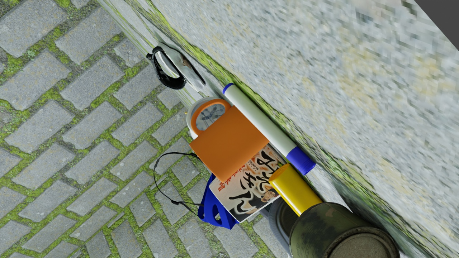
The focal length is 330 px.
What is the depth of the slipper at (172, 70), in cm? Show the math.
Edge pixels: (158, 44), (199, 91)
Physical size across the line of sight ≈ 13.8 cm
Apparent size = √((199 - 158)² + (91 - 44)²) = 62 px
Distance from the camera = focal length × physical size / apparent size = 330 × 13.8 / 62 = 73.5 cm
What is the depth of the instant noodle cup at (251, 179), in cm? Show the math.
Edge pixels: (222, 204), (284, 161)
Physical size across the line of sight ≈ 13.5 cm
Apparent size = √((284 - 222)² + (204 - 161)²) = 75 px
Distance from the camera = focal length × physical size / apparent size = 330 × 13.5 / 75 = 59.4 cm
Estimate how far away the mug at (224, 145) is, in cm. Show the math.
Edge pixels: (196, 109), (246, 162)
Physical size across the line of sight ≈ 11.1 cm
Apparent size = √((246 - 196)² + (162 - 109)²) = 73 px
Distance from the camera = focal length × physical size / apparent size = 330 × 11.1 / 73 = 50.2 cm
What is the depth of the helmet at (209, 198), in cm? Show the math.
Edge pixels: (164, 153), (230, 229)
Physical size across the line of sight ≈ 23.1 cm
Apparent size = √((230 - 164)² + (229 - 153)²) = 101 px
Distance from the camera = focal length × physical size / apparent size = 330 × 23.1 / 101 = 75.5 cm
